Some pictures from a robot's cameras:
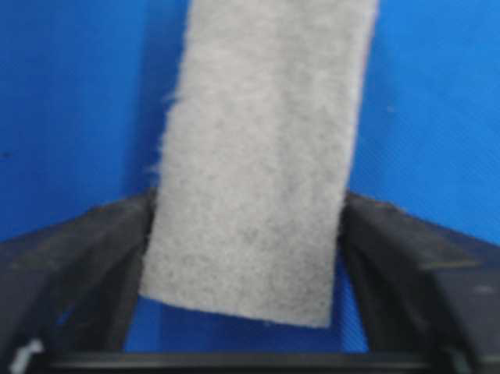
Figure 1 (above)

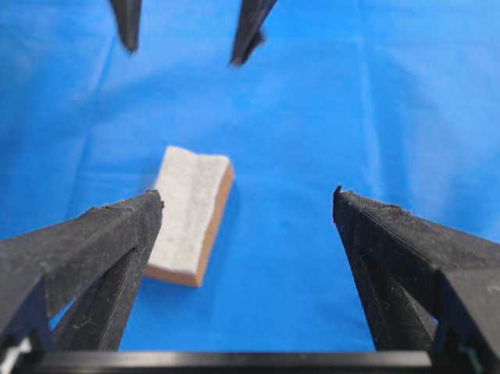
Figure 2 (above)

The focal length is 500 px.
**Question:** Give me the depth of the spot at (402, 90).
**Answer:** 463 millimeters

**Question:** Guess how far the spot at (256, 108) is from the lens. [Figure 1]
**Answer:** 153 millimeters

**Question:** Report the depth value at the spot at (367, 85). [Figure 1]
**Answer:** 157 millimeters

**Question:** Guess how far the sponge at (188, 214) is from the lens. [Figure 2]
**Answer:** 377 millimeters

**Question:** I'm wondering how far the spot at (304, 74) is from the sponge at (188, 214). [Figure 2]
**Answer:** 193 millimeters

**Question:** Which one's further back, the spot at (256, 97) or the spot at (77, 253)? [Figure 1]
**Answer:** The spot at (256, 97)

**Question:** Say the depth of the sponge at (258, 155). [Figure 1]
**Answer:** 151 millimeters

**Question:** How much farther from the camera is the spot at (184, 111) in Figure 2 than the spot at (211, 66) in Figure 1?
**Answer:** 308 millimeters

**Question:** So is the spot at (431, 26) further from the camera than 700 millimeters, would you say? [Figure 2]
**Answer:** Nope

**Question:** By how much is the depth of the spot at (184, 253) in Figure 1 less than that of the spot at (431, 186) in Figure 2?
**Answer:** 261 millimeters

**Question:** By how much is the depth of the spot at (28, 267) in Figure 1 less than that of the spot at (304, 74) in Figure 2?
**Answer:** 384 millimeters

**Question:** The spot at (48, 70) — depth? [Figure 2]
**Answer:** 497 millimeters

